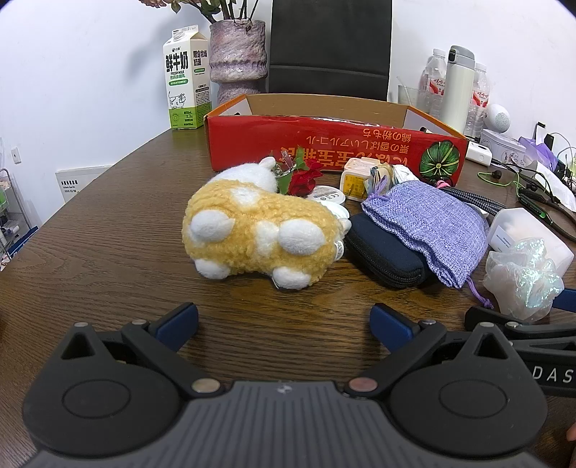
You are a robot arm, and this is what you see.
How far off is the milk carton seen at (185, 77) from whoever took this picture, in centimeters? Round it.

I'd say 44 centimetres.

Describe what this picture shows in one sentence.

A yellow and white plush toy sits on a dark wooden table in front of a red box, with a cloth, a dark case, a carton, bottles and other items around it, and a black gripper in the foreground.

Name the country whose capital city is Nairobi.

Kenya

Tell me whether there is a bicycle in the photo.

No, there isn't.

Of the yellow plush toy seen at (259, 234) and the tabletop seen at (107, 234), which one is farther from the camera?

The farther one is the tabletop.

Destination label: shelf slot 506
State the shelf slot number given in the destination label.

506

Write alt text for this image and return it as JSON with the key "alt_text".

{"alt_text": "A cluttered wooden table with a fluffy plush toy, a red box and assorted small items, seen from above a black gripper."}

